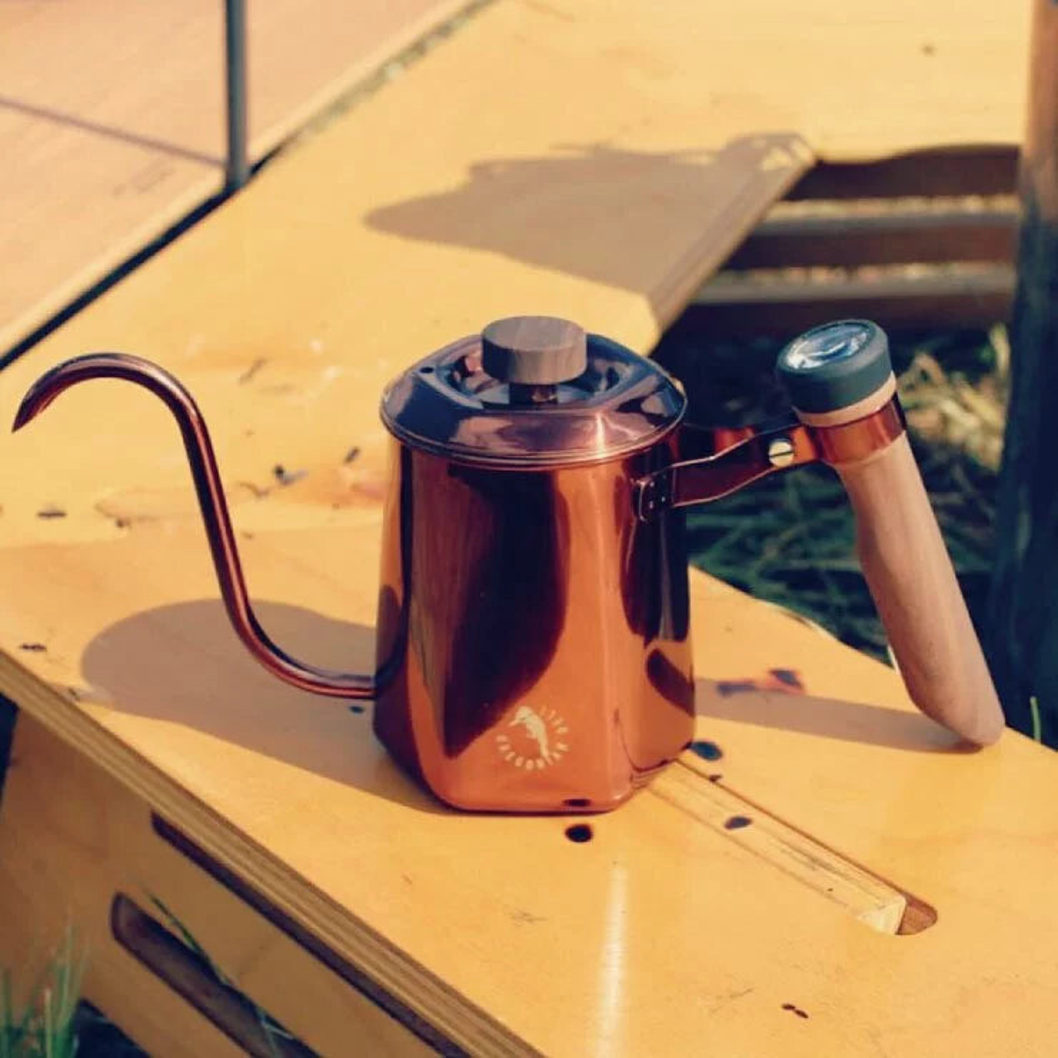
1. Ignore everything else; how wide is the wooden handle grip? I need it in cm. No need to be exact. Say it as you would aloud.
two centimetres
2. How long is the copper kettle from one end to the other? I need it in cm. No need to be exact. Say it as you would aloud.
twenty-five centimetres
3. Next: overall length of the kettle lid. I need it in cm. No need to be exact. Say it as you would aloud.
eight centimetres
